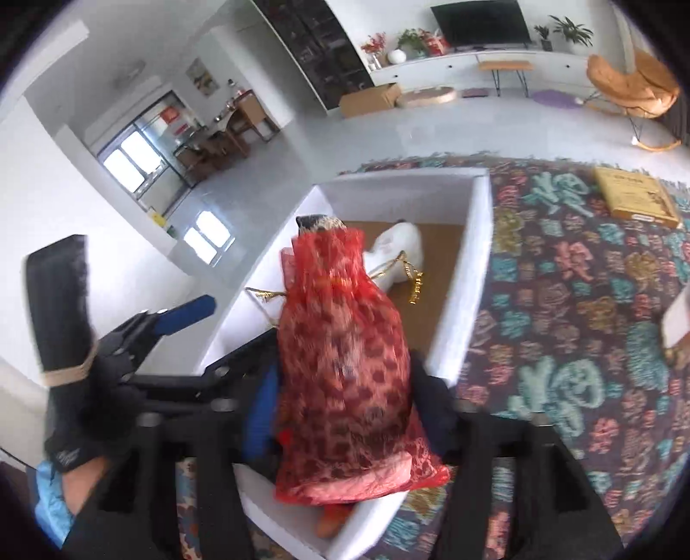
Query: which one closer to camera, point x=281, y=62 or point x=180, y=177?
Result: point x=281, y=62
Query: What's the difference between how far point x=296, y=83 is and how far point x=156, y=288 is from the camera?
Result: roughly 1.44 m
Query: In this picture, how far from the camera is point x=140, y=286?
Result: roughly 1.55 m
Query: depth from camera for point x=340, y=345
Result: roughly 0.10 m
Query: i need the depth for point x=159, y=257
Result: roughly 1.64 m
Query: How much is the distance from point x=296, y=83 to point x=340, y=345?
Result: roughly 4.33 m
